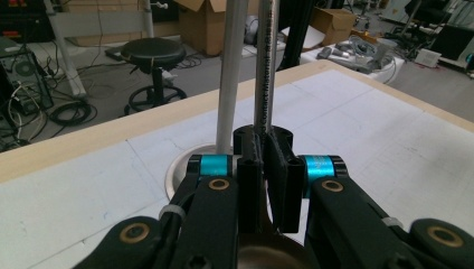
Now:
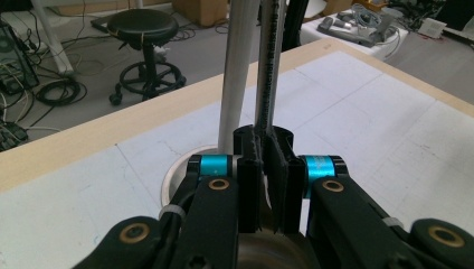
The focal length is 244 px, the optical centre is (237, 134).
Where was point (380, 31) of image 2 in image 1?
[377, 60]
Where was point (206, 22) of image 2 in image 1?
[211, 52]
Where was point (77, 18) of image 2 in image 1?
[93, 48]
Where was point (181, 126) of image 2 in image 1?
[185, 127]
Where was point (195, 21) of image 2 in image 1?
[201, 51]
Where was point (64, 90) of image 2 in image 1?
[76, 111]
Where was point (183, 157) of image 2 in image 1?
[187, 151]
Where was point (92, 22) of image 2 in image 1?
[106, 52]
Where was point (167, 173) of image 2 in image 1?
[171, 163]
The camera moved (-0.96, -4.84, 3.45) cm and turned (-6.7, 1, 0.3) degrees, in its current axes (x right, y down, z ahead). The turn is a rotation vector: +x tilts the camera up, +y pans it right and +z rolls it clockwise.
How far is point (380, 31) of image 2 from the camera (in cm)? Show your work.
In image 1: (377, 60)
Lens distortion: small
Corrected for the turn = (377, 60) rotated by (6.7, -1, -0.3) degrees = (377, 28)
Disparity in x = 377 − 380 = -3 px, too small to triangulate
Depth ≈ 206.1 cm
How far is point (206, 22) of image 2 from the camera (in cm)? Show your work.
In image 1: (211, 52)
Lens distortion: small
Corrected for the turn = (211, 52) rotated by (6.7, -1, -0.3) degrees = (205, 19)
Disparity in y = 19 − 22 = -3 px, too small to triangulate
Depth ≈ 225.6 cm
